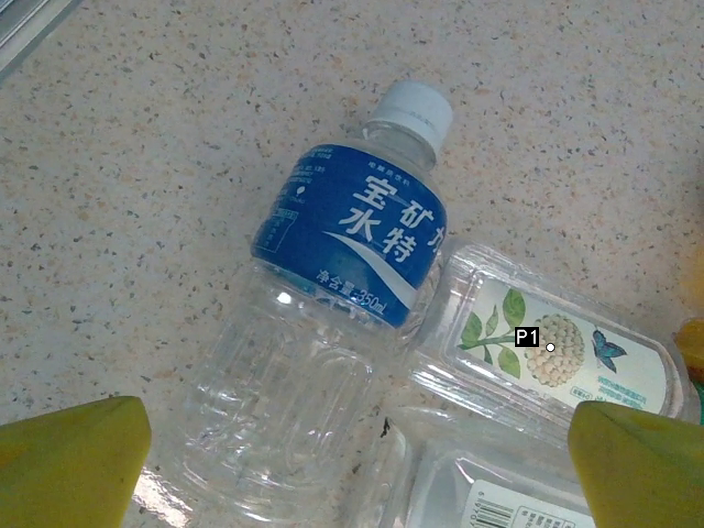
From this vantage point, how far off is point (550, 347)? Approximately 14.6 centimetres
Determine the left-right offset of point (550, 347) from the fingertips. Right: 6.6 centimetres
